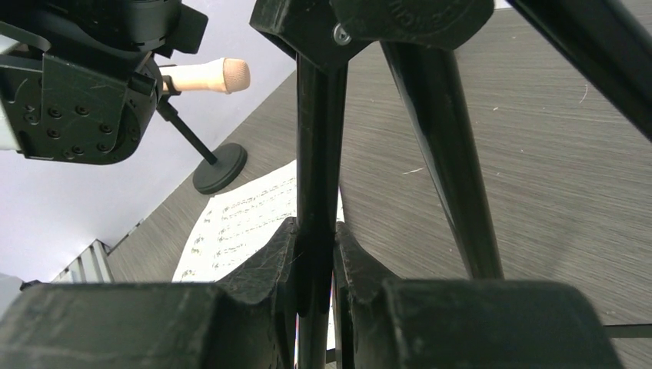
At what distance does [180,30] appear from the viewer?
0.185 metres

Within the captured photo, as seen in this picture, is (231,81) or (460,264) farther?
(231,81)

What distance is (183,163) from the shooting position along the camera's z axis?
71.1 cm

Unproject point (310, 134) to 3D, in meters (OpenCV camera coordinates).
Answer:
(-0.003, -0.015, 0.093)

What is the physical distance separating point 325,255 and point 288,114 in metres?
0.534

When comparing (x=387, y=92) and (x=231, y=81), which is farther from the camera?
(x=387, y=92)

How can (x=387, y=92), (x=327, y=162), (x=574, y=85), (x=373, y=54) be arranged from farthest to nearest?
(x=373, y=54)
(x=387, y=92)
(x=574, y=85)
(x=327, y=162)

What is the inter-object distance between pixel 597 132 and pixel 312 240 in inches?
13.28

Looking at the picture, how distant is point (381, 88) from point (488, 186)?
10.27 inches

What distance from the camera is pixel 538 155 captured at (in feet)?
1.062

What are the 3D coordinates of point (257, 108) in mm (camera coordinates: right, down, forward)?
(-135, -169, 699)

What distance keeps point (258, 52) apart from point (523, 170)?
603 mm

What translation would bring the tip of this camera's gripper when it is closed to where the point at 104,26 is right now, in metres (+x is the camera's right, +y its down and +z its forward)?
(-0.105, -0.099, 0.015)

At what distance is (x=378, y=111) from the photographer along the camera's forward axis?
1.616ft

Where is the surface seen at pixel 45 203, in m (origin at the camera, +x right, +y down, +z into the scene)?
(-0.493, 0.027, 0.586)

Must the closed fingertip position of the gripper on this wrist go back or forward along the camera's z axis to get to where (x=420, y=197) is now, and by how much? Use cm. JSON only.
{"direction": "forward", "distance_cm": 20.9}

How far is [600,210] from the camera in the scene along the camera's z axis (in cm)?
26.7

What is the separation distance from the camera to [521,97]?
14.98 inches

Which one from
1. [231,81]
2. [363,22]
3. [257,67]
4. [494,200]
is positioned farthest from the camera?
[257,67]

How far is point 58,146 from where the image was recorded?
18.5 cm

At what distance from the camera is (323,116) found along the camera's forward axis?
0.089 m

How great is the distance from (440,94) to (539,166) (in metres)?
0.287

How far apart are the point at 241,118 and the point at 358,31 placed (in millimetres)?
729

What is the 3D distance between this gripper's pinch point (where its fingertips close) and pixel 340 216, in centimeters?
24.0

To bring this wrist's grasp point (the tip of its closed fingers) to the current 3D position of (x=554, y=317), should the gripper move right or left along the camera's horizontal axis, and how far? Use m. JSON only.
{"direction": "right", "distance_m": 0.026}

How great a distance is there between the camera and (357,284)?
0.078 m

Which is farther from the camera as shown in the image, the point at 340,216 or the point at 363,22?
the point at 340,216
